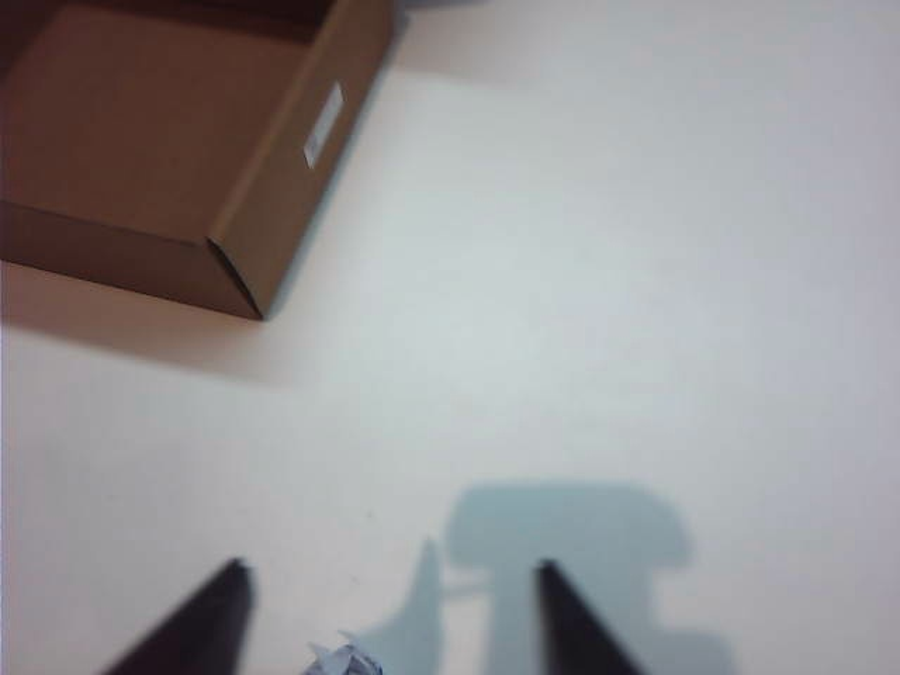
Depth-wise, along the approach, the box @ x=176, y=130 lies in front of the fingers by 0.275m.
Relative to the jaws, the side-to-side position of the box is 0.143m left.
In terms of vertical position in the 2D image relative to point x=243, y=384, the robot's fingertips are further down.
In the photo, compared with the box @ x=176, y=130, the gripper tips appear lower.
